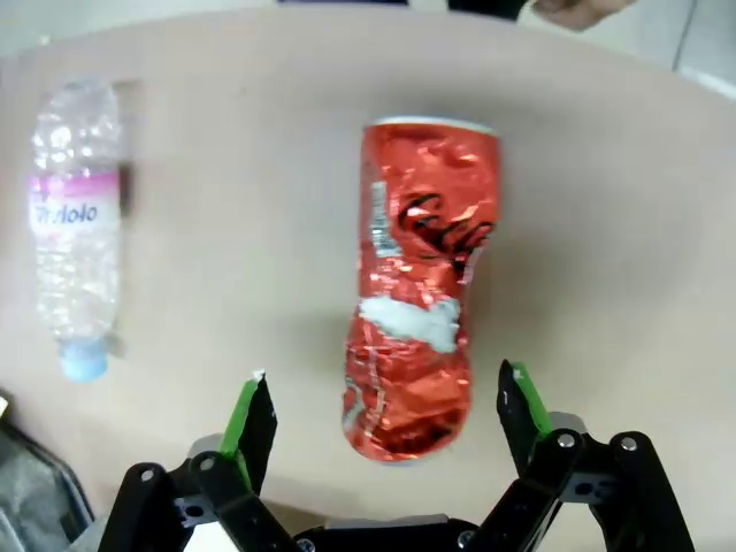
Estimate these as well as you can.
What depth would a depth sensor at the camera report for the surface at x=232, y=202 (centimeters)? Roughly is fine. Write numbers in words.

twenty centimetres

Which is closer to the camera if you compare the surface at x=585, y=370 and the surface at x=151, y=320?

the surface at x=585, y=370

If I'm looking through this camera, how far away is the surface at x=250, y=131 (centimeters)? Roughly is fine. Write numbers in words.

nineteen centimetres

